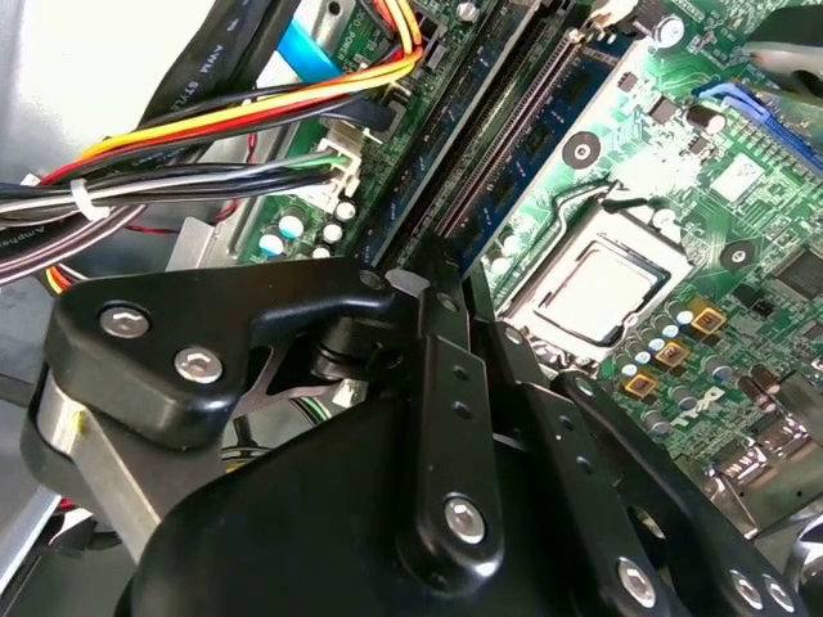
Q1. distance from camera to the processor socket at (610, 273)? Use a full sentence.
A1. From the viewpoint of this photo, the processor socket at (610, 273) is 17.9cm away.

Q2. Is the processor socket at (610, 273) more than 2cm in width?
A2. yes

